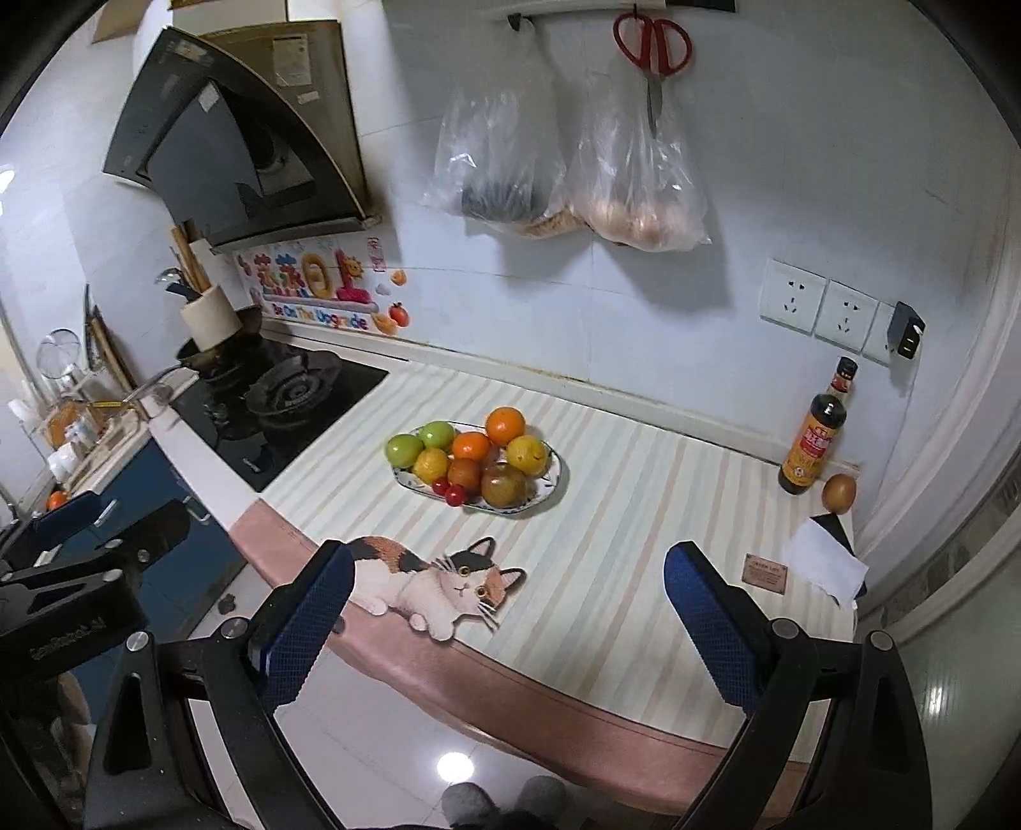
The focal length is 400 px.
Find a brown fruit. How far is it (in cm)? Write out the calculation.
Position in the image: (505, 485)
Edges: (480, 485), (527, 485)
Span in pixels = 527 - 480 = 47 px
Real span ≈ 6.5 cm
Depth = focal length * real span / span in pixels = 400 * 6.5 / 47 = 55.3 cm
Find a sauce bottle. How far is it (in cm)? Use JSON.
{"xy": [827, 413], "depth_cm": 43.2}
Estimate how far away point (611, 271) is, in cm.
55.3
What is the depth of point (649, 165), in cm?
34.5
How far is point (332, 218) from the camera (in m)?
0.623
